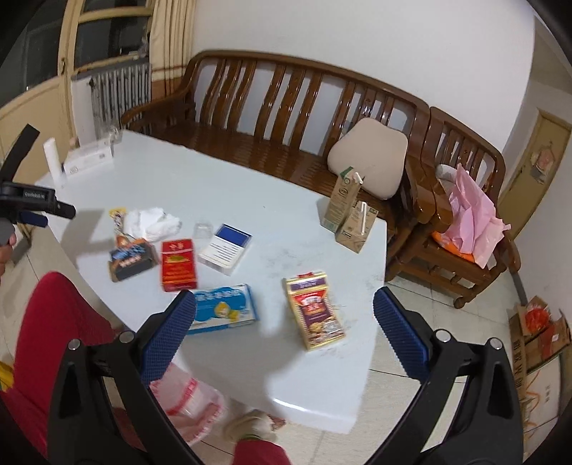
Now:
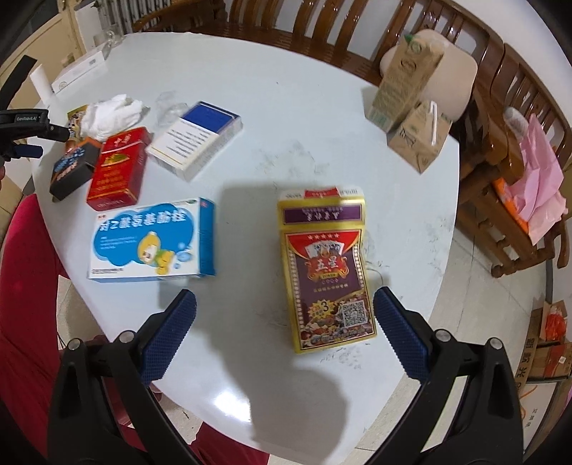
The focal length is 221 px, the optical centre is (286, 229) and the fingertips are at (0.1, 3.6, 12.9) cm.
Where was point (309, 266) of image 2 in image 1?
[305, 309]
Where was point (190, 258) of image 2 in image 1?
[248, 312]
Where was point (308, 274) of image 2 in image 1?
[305, 313]
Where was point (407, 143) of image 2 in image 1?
[346, 238]
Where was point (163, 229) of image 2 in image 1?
[229, 300]
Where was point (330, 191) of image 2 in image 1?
[309, 273]
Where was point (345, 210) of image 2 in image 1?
[318, 281]
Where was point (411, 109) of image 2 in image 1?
[347, 216]
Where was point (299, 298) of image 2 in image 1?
[304, 323]
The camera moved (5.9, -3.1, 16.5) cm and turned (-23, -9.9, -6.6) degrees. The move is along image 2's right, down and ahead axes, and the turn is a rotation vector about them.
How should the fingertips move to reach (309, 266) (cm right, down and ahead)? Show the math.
Same point in image 1: (305, 309)
Lens distortion: too large to triangulate
Depth ~ 14.9 cm
Right of the camera = (x - centre x) * depth / focal length = (309 - 286) * 14.9 / 221 = 1.6 cm
Down from the camera = (y - centre y) * depth / focal length = (266 - 229) * 14.9 / 221 = 2.5 cm
From the fingertips = (right, down, depth) - fingertips = (1.6, 2.5, 14.9) - (0.1, 3.6, 12.9) = (1.5, -1.1, 2.0) cm
Between the fingers? no
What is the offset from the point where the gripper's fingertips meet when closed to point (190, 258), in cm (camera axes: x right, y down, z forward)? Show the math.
Same point in image 1: (248, 312)
Lens distortion: small
Without the rotation = (248, 312) rotated by (23, 9.9, 6.6) degrees = (284, 217)
Shift in x = 284 - 190 = 94 px
Pixels from centre = 284 - 286 = -2 px
Depth = (focal length * move right - pixels from centre * move ahead) / shift = (221 * 5.9 - (-2) * 16.5) / 94 = (1303.9 - (-33)) / 94 = 1336.9 / 94 = 14.2 cm
Right of the camera ~ -6.6 cm
Down from the camera ~ 2.0 cm
From the fingertips = (right, down, depth) - fingertips = (-6.6, 2.0, 14.2) - (0.1, 3.6, 12.9) = (-6.7, -1.6, 1.3) cm
Between the fingers? no
